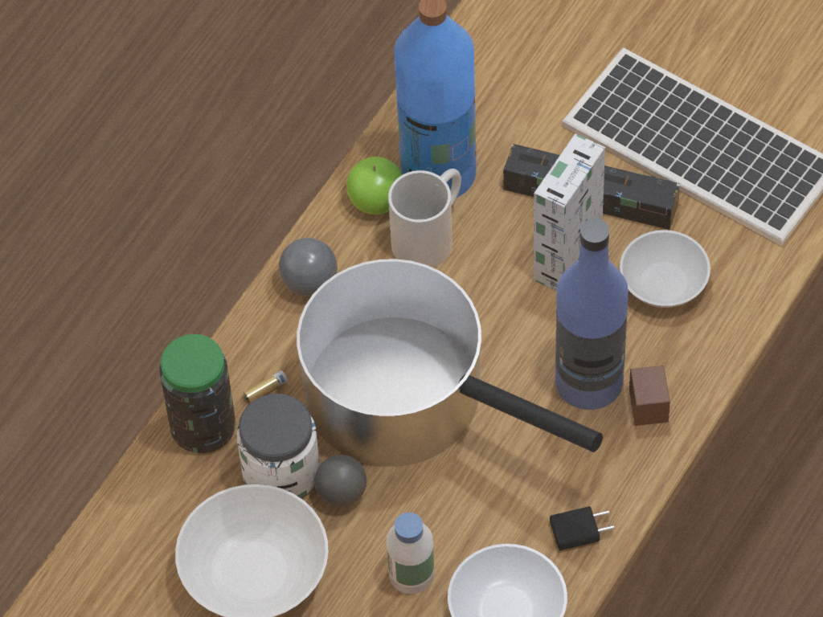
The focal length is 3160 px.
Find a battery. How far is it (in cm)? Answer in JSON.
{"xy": [265, 386], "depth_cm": 350.7}
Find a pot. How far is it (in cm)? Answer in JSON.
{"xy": [403, 365], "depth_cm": 352.7}
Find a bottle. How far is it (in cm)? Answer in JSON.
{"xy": [591, 324], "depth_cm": 334.3}
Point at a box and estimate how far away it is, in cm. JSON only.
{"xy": [618, 187], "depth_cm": 360.2}
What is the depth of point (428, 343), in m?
3.54
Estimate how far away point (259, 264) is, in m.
4.62
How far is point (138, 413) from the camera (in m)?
4.49
